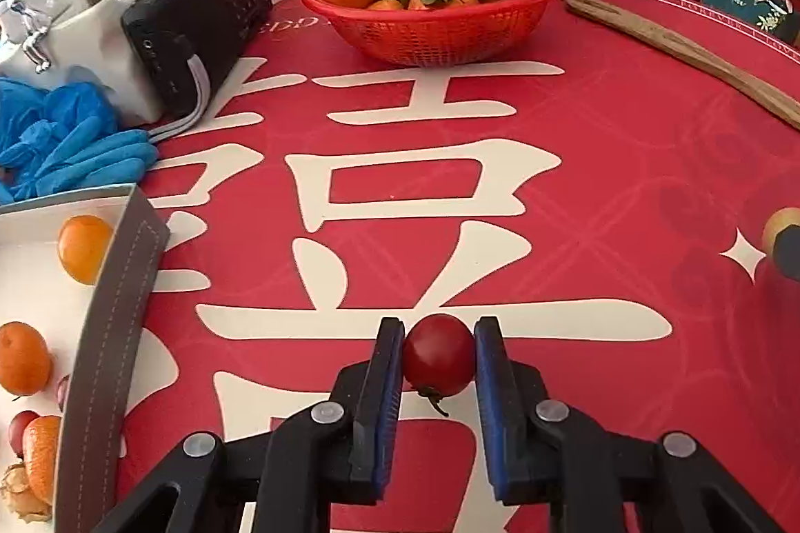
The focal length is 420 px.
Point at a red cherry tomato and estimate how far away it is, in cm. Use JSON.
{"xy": [438, 356], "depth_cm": 10.5}
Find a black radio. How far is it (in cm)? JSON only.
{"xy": [199, 24], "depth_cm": 21.6}
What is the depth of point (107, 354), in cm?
12.3
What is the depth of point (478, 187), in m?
0.185
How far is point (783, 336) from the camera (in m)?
0.128
